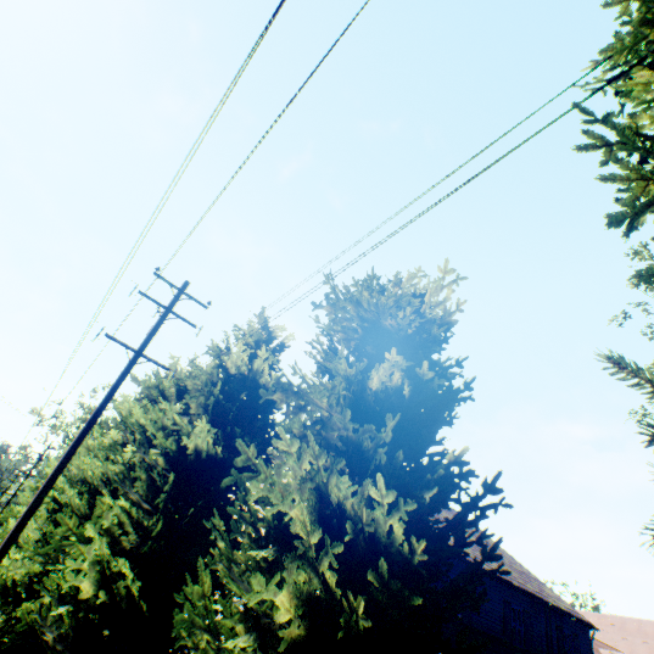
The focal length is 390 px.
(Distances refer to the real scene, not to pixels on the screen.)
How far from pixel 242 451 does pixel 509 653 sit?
815 inches

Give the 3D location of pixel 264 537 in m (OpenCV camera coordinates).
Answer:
(-0.63, 2.15, 4.06)

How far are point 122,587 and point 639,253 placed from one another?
75.0ft

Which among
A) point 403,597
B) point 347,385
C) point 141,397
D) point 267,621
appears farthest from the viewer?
point 141,397

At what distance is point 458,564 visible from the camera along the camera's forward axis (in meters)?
18.4

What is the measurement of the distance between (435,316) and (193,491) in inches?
263

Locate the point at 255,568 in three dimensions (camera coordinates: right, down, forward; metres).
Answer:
(-0.71, 2.39, 3.95)

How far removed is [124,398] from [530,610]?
23.1 meters

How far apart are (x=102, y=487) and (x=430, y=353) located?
37.8 feet

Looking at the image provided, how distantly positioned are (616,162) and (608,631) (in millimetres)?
53083

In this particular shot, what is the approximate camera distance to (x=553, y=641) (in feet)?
68.2

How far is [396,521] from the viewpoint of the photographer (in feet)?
11.2

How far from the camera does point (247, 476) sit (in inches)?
179

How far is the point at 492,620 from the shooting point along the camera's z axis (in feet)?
60.8

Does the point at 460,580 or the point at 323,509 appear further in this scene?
the point at 460,580

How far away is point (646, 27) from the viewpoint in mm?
3739

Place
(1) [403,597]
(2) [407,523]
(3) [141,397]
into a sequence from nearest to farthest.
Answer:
1. (1) [403,597]
2. (2) [407,523]
3. (3) [141,397]

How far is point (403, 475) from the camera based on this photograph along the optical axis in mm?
3807

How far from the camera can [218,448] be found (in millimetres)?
8157

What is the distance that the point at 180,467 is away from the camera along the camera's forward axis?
344 inches

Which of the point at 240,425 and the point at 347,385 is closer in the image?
the point at 347,385

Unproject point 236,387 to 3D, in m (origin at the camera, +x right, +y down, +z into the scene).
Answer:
(-2.15, 1.46, 9.46)

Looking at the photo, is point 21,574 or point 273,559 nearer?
point 273,559
